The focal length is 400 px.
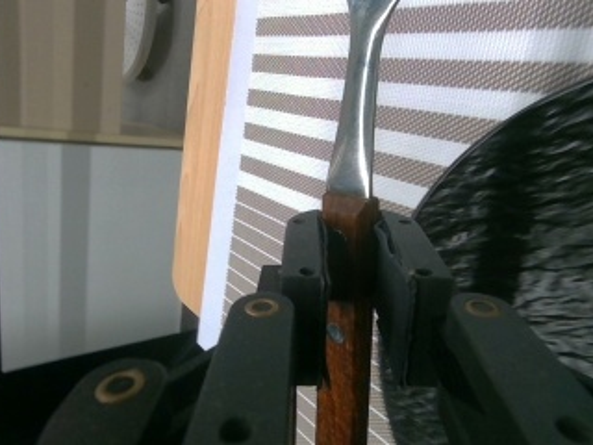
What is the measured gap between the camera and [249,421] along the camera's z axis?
0.162 feet

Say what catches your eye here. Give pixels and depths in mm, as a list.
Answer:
- plate (564,214): 133 mm
- fork (349,306): 96 mm

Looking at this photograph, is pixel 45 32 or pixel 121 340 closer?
pixel 45 32

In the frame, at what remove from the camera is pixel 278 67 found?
254mm

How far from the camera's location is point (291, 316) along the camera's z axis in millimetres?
70

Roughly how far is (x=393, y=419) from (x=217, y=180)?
209 millimetres

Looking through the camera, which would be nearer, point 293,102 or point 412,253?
point 412,253

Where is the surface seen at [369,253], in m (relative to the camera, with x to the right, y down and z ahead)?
(0.018, 0.008, 0.099)

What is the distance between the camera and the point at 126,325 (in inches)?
54.78

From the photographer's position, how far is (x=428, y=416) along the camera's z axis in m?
0.166

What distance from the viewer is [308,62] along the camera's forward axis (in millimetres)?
235

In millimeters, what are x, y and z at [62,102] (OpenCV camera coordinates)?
(-653, -334, 1135)

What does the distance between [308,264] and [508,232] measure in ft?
0.322

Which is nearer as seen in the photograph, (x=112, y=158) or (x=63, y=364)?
(x=63, y=364)

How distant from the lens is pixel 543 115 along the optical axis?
129 millimetres

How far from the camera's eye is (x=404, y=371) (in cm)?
7.9

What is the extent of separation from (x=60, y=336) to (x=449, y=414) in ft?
4.786

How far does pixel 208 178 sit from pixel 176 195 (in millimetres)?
1091
